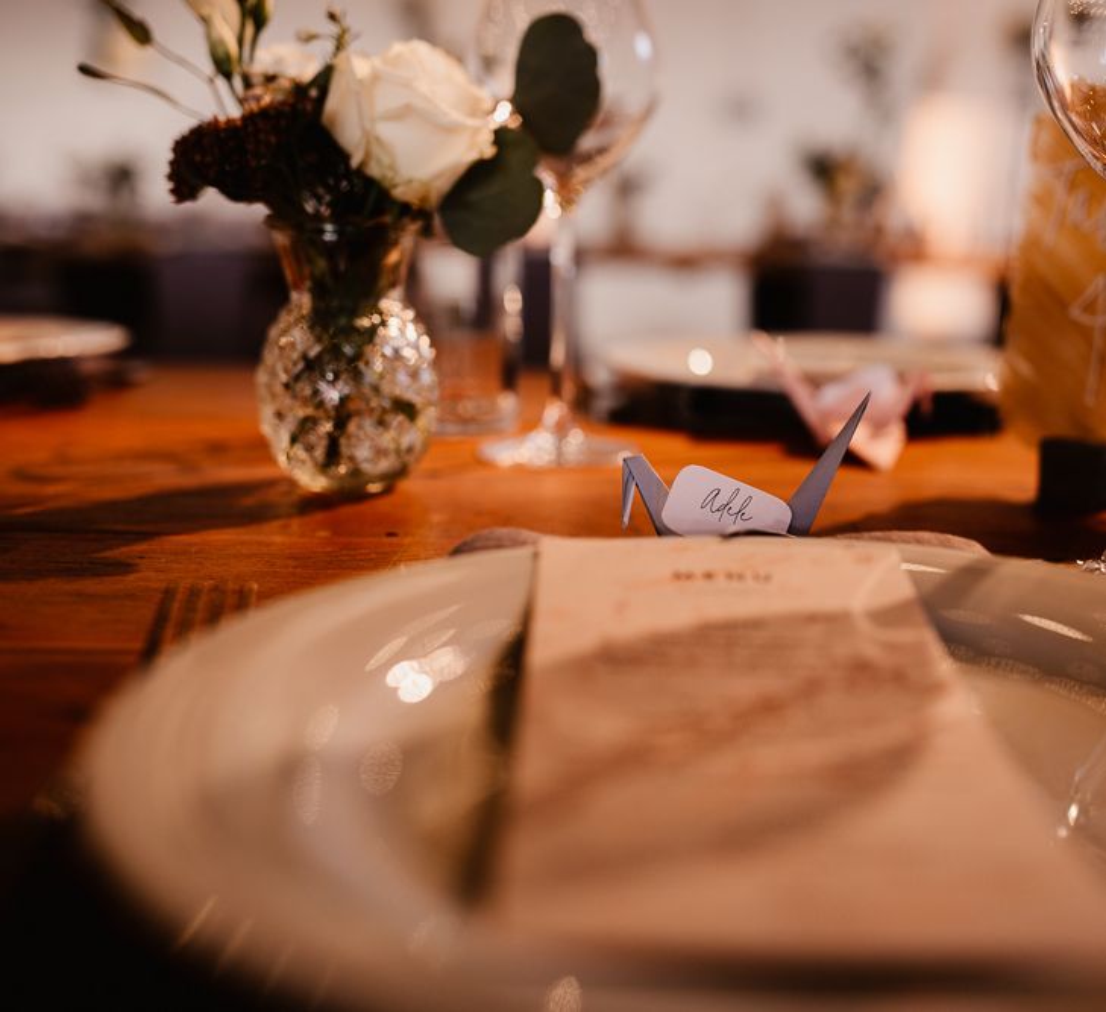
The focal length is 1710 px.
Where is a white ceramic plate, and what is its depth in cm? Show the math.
Pixel: (807, 355)
Opposite edges: (604, 358), (999, 364)
Apparent size = √((999 − 604)² + (364 − 358)²) = 395 px
Real size ≈ 24.8 cm
Distance from the camera = focal length × real size / apparent size = 1710 × 24.8 / 395 = 107.4 cm
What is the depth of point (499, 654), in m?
0.478
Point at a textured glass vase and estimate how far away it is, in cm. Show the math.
Pixel: (348, 361)
Opposite edges: (345, 228), (351, 495)
Apparent size = √((351 − 345)² + (495 − 228)²) = 267 px
Real size ≈ 11.3 cm
Distance from the camera = focal length × real size / apparent size = 1710 × 11.3 / 267 = 72.4 cm
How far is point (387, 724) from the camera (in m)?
0.444
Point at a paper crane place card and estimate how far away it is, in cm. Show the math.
Pixel: (732, 496)
Opposite edges: (622, 512), (832, 481)
Apparent size = √((832 − 622)² + (512 − 481)²) = 212 px
Real size ≈ 6.9 cm
Distance from the camera = focal length × real size / apparent size = 1710 × 6.9 / 212 = 55.7 cm
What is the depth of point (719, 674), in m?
0.429
